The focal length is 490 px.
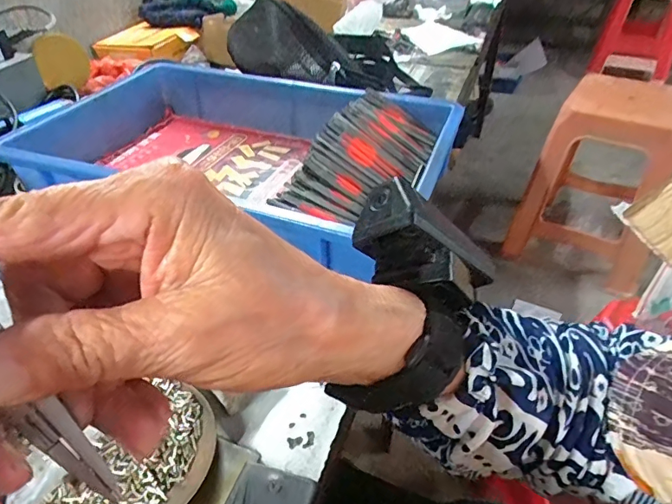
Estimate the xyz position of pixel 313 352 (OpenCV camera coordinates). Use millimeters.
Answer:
(-7, 31, 148)

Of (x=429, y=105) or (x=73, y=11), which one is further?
(x=73, y=11)

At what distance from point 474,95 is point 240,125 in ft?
5.360

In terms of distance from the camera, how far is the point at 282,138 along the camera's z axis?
67.1 cm

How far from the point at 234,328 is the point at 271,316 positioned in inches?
0.44

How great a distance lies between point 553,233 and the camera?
136.5 centimetres

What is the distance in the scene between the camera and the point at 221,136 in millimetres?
673

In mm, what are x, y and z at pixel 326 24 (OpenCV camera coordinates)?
(-23, -507, 1101)

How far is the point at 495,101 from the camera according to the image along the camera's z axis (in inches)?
91.57

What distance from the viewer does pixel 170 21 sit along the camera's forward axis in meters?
0.874

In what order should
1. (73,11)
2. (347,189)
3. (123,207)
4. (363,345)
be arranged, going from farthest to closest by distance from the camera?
(73,11) > (347,189) > (363,345) > (123,207)

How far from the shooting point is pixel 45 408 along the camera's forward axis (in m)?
0.132

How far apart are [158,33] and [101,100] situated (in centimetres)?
35.4

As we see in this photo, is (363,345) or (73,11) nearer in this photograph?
(363,345)

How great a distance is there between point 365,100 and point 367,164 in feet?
0.464

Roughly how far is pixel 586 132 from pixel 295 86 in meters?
0.982

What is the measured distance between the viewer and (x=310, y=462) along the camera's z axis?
31.1 cm

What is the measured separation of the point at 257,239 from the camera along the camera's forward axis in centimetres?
14.4

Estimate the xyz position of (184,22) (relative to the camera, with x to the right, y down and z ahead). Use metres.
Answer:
(-0.270, -0.408, 0.869)

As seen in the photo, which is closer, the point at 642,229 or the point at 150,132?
the point at 642,229

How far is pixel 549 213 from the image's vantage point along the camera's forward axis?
1.685 m

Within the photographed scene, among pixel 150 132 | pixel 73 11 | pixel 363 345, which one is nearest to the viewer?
pixel 363 345

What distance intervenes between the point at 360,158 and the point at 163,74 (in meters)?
0.353
